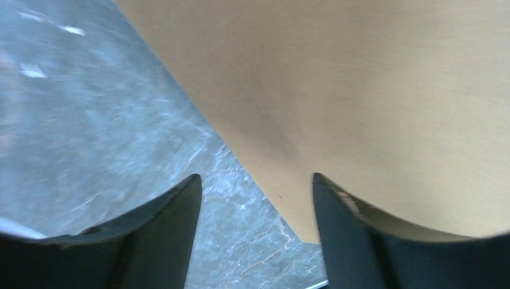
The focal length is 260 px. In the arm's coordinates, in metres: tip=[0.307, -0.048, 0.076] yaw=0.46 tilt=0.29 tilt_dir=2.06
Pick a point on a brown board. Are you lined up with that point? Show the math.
Brown board: pixel (349, 90)
Where the gripper would land: (257, 121)
Offset right in the picture: about 0.068 m
Offset up in the picture: about 0.025 m
Picture right, in the arm's axes = (cos(yaw), sin(yaw)) = (cos(0.46), sin(0.46)) = (0.896, 0.444)
Picture up, in the arm's axes = (-sin(yaw), cos(yaw)) = (-0.444, 0.896)
Move = offset right * picture right + offset up * picture up = 0.068 * (0.896, 0.444) + 0.025 * (-0.444, 0.896) = (0.050, 0.053) m
Goal = tip + move = (0.307, -0.048) + (0.050, 0.053) = (0.357, 0.005) m
Length of the move = sqrt(0.050^2 + 0.053^2) = 0.073 m
Lined up (within 0.02 m)? 0.073 >= 0.02, so no
